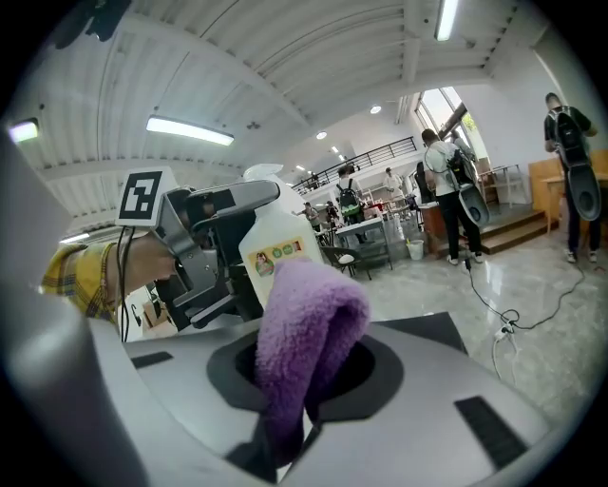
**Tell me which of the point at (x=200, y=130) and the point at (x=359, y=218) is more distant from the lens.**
The point at (x=359, y=218).

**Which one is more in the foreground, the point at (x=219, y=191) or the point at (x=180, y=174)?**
The point at (x=219, y=191).

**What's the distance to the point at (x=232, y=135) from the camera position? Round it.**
5 feet.

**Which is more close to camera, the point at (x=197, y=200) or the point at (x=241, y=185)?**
The point at (x=197, y=200).

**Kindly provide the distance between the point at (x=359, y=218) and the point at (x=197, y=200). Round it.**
9 feet.

